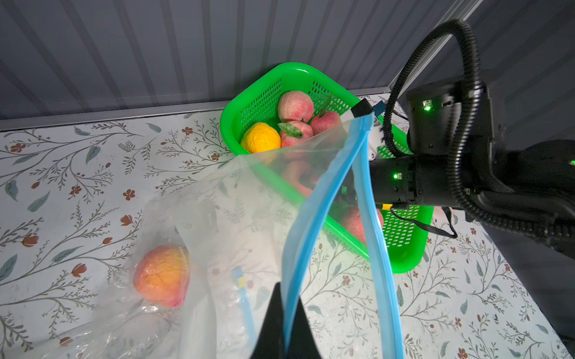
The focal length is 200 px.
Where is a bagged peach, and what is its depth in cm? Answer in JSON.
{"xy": [161, 274], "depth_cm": 25.6}
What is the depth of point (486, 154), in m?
0.158
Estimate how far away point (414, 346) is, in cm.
33.7
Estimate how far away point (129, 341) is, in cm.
25.1
